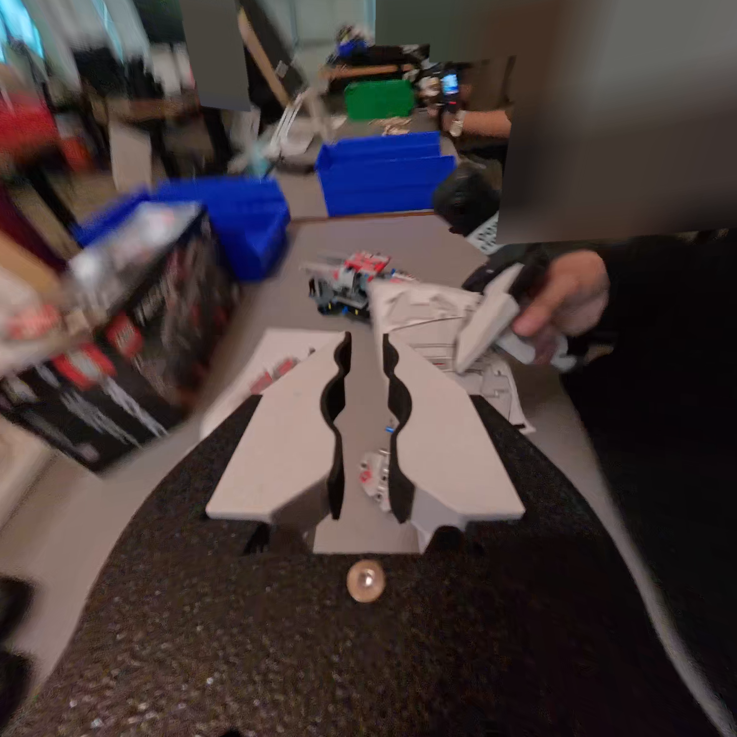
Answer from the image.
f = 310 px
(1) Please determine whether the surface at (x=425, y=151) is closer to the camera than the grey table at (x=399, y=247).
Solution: no
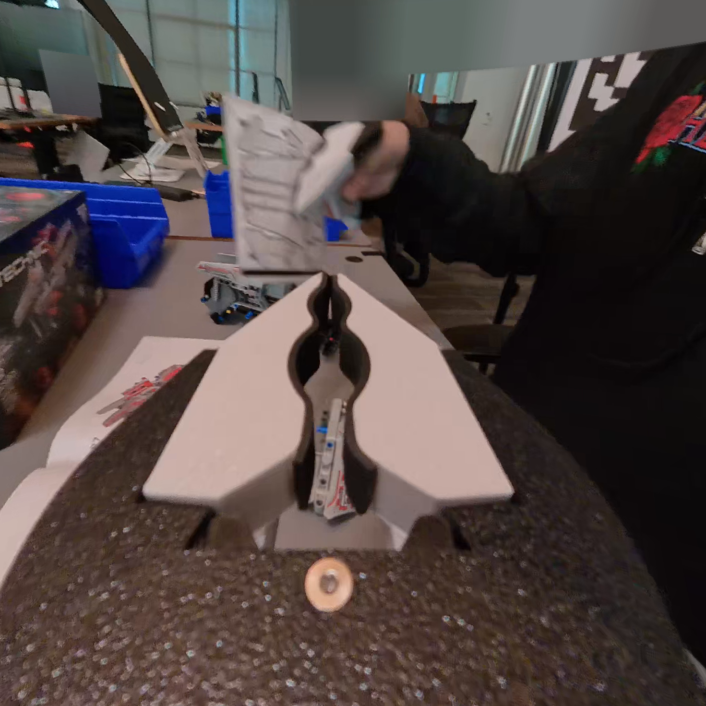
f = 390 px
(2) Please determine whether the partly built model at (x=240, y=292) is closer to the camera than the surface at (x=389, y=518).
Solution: no
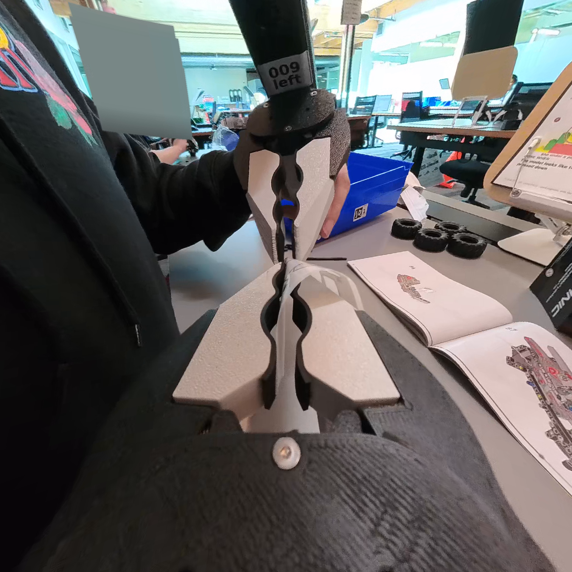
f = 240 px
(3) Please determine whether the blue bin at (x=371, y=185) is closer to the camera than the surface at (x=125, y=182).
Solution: no
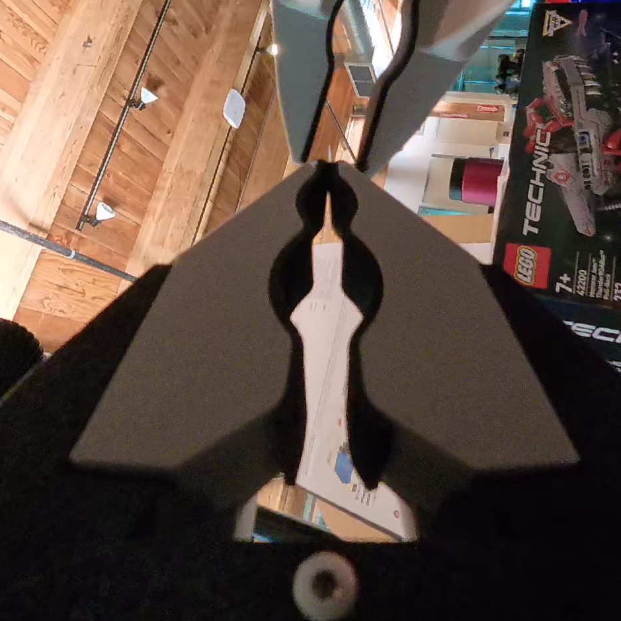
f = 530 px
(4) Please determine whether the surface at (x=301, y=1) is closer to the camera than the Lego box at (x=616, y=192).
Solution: yes
